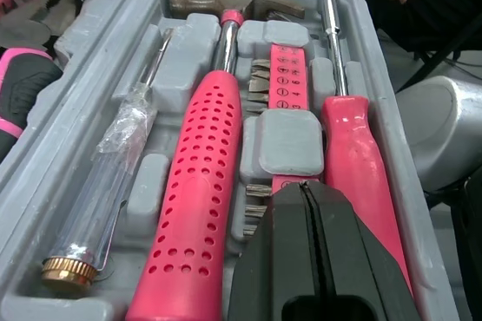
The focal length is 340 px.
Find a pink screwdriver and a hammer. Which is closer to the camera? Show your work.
Pink screwdriver: pixel (353, 164), depth ~ 11.8 cm
Hammer: pixel (176, 303), depth ~ 8.4 cm
Depths: 8.4 < 11.8
Closer: hammer
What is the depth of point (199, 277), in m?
0.090
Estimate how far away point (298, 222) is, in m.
0.071
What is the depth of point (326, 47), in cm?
17.9
